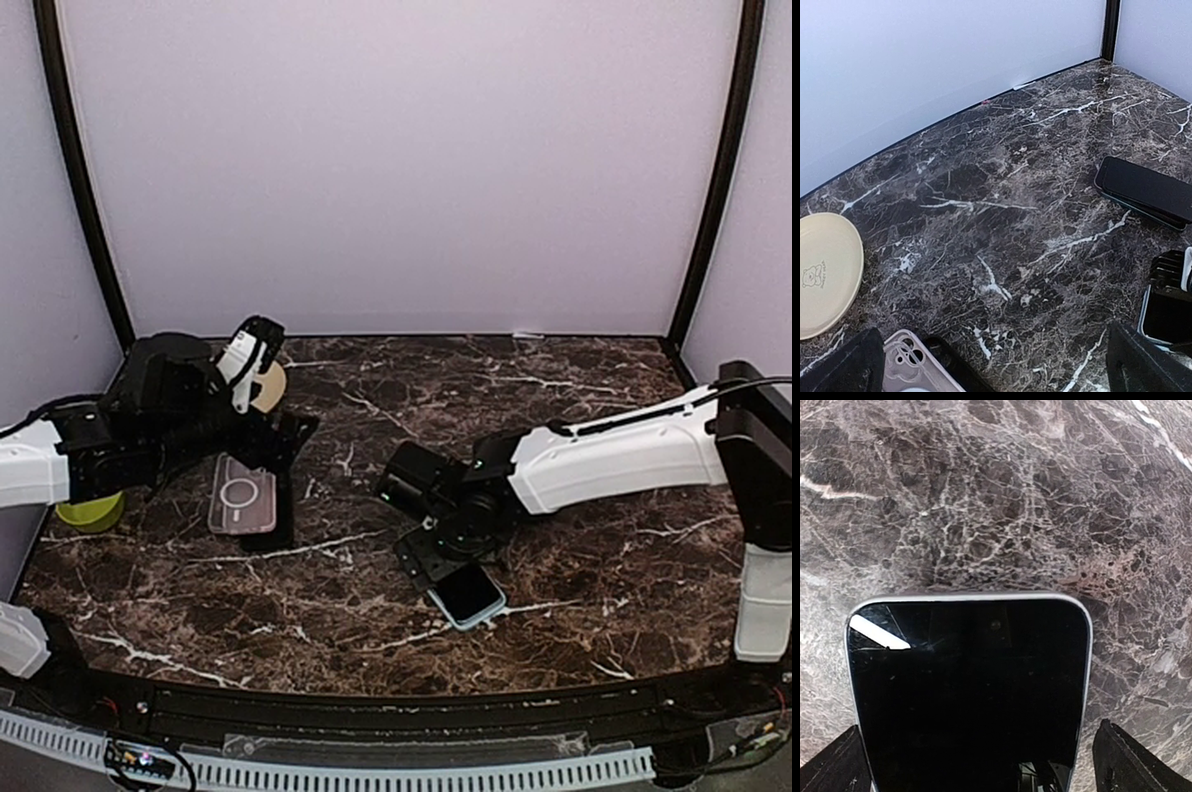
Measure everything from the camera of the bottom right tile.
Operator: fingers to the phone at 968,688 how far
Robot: 2.6 centimetres
